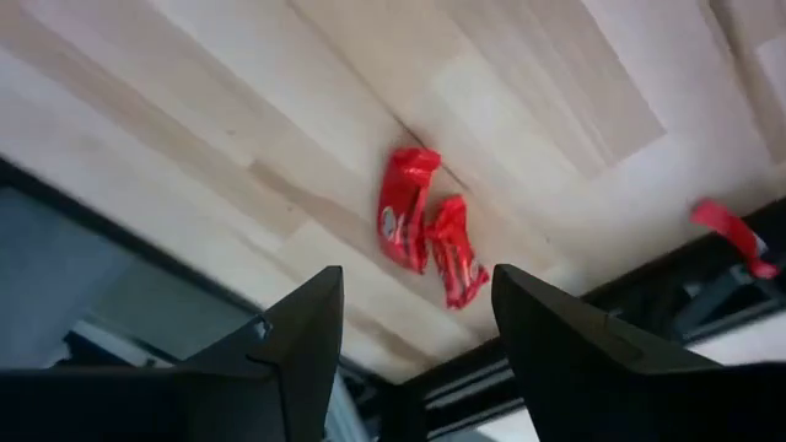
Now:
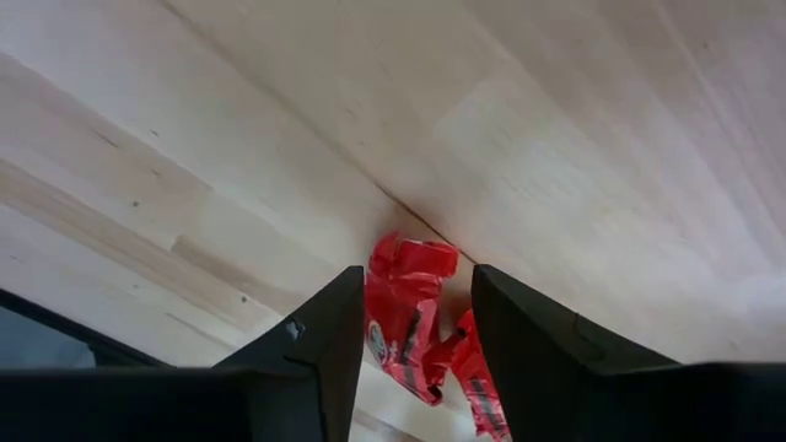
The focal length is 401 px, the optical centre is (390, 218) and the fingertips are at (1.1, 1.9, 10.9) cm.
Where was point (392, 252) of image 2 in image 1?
[403, 155]
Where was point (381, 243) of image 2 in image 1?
[395, 151]
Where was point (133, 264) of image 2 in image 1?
[213, 183]
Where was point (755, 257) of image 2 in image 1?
[599, 161]
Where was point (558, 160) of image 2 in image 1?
[496, 104]
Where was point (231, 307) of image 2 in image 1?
[278, 217]
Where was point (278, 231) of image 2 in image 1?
[326, 149]
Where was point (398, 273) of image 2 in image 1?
[406, 167]
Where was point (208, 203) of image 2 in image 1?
[281, 130]
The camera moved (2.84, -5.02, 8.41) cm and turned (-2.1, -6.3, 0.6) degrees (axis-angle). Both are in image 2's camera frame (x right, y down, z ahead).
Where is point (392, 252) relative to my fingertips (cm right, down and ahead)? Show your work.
In image 1: (403, 155)
Lens distortion: small
Corrected for the turn = (403, 155) rotated by (2.1, 6.3, -0.6) degrees = (447, 139)
Disparity in y = 139 - 252 = -113 px
Pixels from centre = 139 - 218 = -79 px
Depth = (focal length * move down - pixels from centre * move ahead) / disparity = (401 * (-5.02) - (-79) * 8.41) / (-113) = (-2013.02 - (-664.39)) / (-113) = -1348.63 / (-113) = 11.9 cm
Right of the camera = (x - centre x) * depth / focal length = (392 - 390) * 11.9 / 401 = 0.1 cm
Down from the camera = (y - centre y) * depth / focal length = (252 - 218) * 11.9 / 401 = 1.0 cm
From the fingertips = (right, down, depth) - fingertips = (0.1, 1.0, 11.9) - (1.1, 1.9, 10.9) = (-1.0, -0.9, 1.0) cm
Between the fingers? maybe
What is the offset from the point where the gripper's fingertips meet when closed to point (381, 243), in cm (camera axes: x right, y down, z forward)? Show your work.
In image 1: (395, 151)
Lens distortion: small
Corrected for the turn = (395, 151) rotated by (2.1, 6.3, -0.6) degrees = (439, 135)
Disparity in y = 135 - 243 = -108 px
Pixels from centre = 135 - 218 = -83 px
Depth = (focal length * move down - pixels from centre * move ahead) / disparity = (401 * (-5.02) - (-83) * 8.41) / (-108) = (-2013.02 - (-698.03)) / (-108) = -1314.99 / (-108) = 12.2 cm
Right of the camera = (x - centre x) * depth / focal length = (381 - 390) * 12.2 / 401 = -0.3 cm
Down from the camera = (y - centre y) * depth / focal length = (243 - 218) * 12.2 / 401 = 0.8 cm
From the fingertips = (right, down, depth) - fingertips = (-0.3, 0.8, 12.2) - (1.1, 1.9, 10.9) = (-1.4, -1.1, 1.3) cm
Between the fingers? maybe
